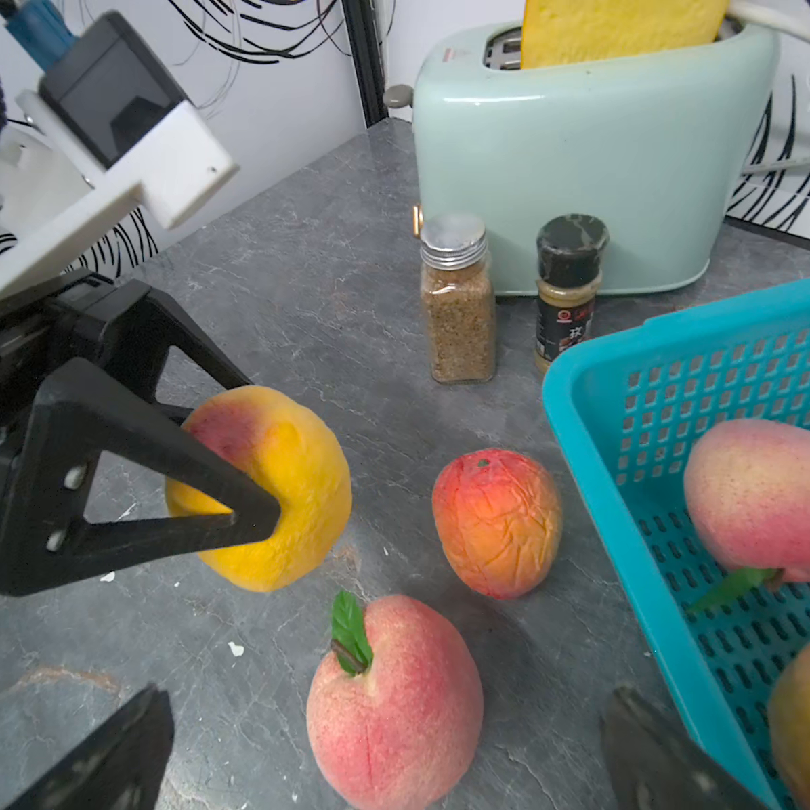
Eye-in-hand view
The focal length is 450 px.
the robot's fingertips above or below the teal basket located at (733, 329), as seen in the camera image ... below
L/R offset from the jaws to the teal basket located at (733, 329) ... right: 6.6 in
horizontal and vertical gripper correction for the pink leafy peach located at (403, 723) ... right: 0.2 in, down: 3.9 in
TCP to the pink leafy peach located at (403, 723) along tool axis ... 1.8 in
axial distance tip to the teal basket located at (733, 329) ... 6.0 in
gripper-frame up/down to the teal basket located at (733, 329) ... up: 0.8 in
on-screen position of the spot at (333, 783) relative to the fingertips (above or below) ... below
